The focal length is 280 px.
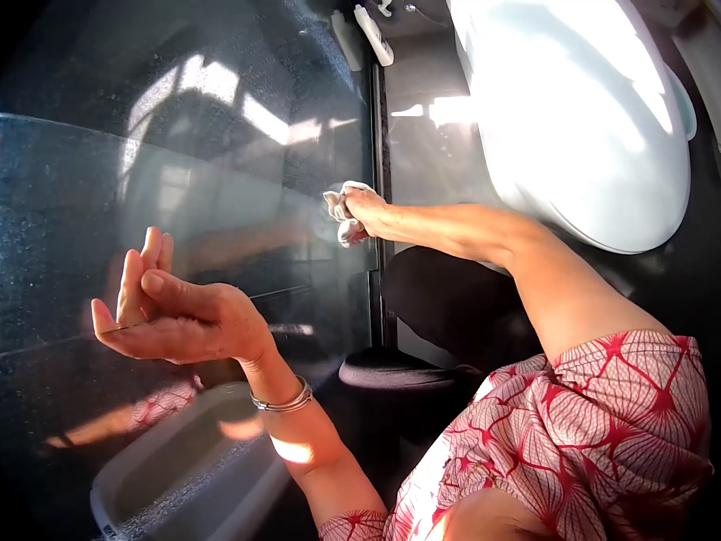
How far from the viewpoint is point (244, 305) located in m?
0.184

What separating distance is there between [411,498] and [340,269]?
0.638 m

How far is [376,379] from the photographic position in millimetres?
441

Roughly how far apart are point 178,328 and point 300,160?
748mm

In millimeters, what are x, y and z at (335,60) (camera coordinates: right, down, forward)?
(-56, -403, 421)

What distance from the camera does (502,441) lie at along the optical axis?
147mm

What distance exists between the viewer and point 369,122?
2.217 feet

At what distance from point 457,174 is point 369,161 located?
23.1cm

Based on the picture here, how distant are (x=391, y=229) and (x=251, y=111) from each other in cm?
52.1

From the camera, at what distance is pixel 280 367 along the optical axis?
234mm

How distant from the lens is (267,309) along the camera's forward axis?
2.961 feet

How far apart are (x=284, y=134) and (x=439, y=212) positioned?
0.634 metres

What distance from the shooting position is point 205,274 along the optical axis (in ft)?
3.024

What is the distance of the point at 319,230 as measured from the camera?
0.786m

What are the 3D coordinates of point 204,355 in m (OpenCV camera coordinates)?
(-0.103, 0.055, 0.156)

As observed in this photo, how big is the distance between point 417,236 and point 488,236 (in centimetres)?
10.4

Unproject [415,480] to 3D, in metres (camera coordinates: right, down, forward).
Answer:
(0.050, 0.204, 0.209)

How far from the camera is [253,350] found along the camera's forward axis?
19.6 centimetres
